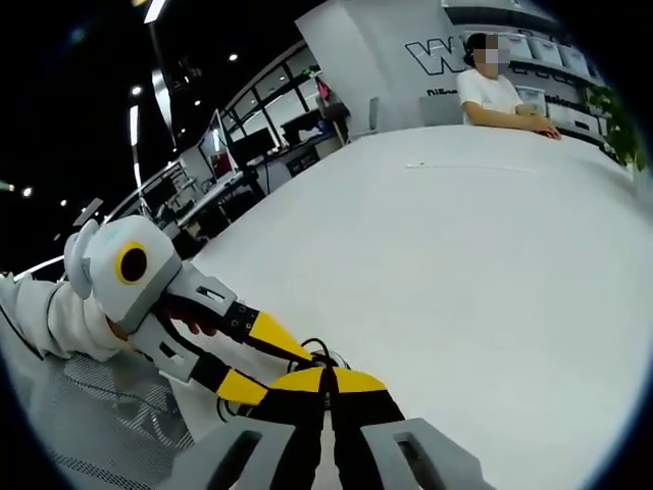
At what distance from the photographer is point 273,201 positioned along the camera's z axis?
0.556m

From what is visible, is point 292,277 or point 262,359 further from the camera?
point 292,277

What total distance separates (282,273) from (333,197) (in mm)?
208

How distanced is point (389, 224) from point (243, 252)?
0.862 ft

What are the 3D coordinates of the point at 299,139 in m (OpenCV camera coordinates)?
(-0.317, -1.300, 2.053)

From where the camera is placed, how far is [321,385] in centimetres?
8.1

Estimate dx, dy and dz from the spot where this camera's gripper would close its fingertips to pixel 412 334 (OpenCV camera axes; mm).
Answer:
(61, -4, 26)

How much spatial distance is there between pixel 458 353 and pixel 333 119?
2.298 m

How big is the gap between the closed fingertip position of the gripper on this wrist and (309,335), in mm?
66

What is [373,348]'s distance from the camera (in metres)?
0.156

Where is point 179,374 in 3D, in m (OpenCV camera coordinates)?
(-0.098, 0.075, 0.102)

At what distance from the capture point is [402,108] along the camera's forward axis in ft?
4.935

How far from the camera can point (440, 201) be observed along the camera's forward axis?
0.272m

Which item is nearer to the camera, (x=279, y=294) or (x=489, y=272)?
(x=489, y=272)

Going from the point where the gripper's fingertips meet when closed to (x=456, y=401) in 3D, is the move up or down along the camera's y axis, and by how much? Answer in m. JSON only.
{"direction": "down", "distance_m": 0.029}

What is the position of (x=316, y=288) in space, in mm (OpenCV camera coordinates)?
(-13, 31, 232)

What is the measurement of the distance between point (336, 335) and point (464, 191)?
27.6 centimetres

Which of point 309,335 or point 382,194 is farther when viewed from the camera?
point 382,194

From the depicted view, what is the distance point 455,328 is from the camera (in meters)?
0.139

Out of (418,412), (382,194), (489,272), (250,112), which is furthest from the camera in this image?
(250,112)

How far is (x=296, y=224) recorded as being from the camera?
0.381m

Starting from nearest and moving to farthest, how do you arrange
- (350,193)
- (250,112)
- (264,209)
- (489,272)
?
1. (489,272)
2. (350,193)
3. (264,209)
4. (250,112)

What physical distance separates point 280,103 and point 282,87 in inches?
10.69

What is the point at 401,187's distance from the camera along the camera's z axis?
1.134ft

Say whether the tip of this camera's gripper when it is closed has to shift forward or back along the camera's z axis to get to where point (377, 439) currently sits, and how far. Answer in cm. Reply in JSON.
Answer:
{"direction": "back", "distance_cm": 7.9}

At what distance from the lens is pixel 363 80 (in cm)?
148.7

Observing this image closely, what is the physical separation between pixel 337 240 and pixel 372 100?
1.998m
